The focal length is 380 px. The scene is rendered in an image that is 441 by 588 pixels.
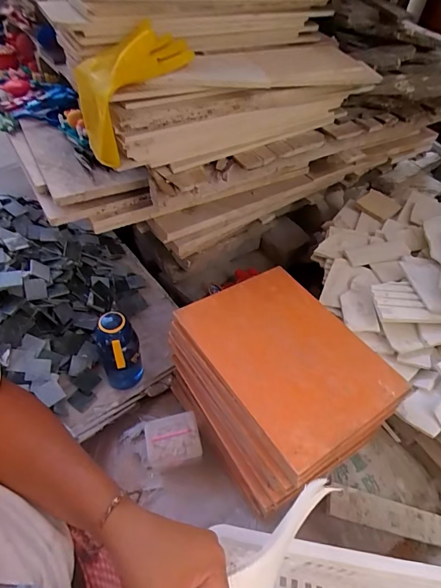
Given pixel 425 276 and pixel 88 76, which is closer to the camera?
pixel 88 76

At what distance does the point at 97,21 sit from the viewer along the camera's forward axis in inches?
23.32

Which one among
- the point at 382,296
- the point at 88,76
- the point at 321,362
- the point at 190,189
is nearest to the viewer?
the point at 88,76

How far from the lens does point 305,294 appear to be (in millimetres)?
786

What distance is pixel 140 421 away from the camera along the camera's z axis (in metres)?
0.895

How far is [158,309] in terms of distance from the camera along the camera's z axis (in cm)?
108.4

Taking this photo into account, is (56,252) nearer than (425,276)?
No

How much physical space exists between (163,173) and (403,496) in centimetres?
87.1

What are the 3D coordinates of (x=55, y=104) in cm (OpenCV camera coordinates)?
(-38.3, -43.9, 87.0)

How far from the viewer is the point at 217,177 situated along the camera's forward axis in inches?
30.68

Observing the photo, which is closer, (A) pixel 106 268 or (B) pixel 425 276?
(B) pixel 425 276

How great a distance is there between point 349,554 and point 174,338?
0.448 m

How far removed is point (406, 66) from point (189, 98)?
1.809ft

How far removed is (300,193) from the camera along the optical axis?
1.065 meters

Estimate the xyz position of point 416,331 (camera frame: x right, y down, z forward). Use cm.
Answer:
(40.9, 7.8, 78.2)

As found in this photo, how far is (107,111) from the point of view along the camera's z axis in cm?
60.1

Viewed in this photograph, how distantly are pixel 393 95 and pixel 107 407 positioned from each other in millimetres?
1002

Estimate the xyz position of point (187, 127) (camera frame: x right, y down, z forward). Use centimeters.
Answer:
(-5.9, -30.1, 68.2)

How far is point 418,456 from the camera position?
979mm

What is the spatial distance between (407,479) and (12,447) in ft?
2.880

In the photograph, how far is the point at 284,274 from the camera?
2.671 feet

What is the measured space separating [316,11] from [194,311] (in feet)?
2.224

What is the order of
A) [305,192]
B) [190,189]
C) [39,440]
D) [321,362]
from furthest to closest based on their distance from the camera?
[305,192] > [190,189] > [321,362] > [39,440]
